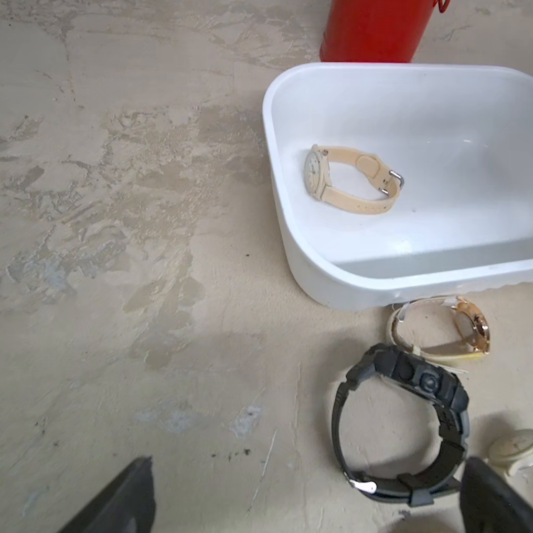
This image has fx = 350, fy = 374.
Based on the wrist camera, what up or down move of the end effector aligns it with the cream watch @ (383, 178)? Up by 24 millimeters.
What lateral correction lines the TCP up with the cream watch @ (383, 178)? Right by 59 millimeters.
Depth estimate for the cream watch @ (383, 178), please. Approx. 280 millimeters.
Give the horizontal offset in the image from the fingertips to the chunky black watch @ (428, 381). Right by 59 millimeters.
